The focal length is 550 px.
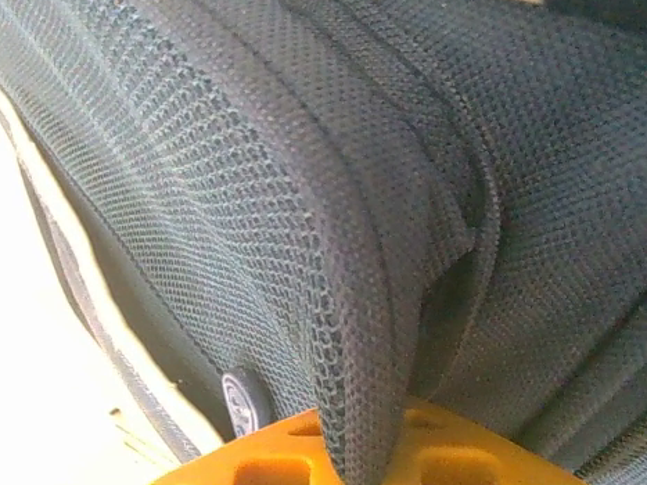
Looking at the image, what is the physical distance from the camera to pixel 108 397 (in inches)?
27.77

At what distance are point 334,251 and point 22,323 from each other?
0.659 m

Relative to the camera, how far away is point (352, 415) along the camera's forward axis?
6.7cm

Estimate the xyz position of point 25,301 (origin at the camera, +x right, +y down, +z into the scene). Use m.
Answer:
(-0.326, 0.064, 0.622)

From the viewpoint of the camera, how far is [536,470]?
66 millimetres

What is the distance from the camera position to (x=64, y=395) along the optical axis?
0.666 meters

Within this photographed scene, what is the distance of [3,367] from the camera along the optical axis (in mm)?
616

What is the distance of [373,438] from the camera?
6.7 cm

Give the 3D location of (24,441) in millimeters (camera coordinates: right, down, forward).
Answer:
(-335, 223, 640)

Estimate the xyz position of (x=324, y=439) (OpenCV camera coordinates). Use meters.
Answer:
(0.000, 0.025, 0.070)

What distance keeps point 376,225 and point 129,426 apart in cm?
69.3

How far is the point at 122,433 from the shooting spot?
722mm

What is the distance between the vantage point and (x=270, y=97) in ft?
0.214

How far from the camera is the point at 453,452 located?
71 mm
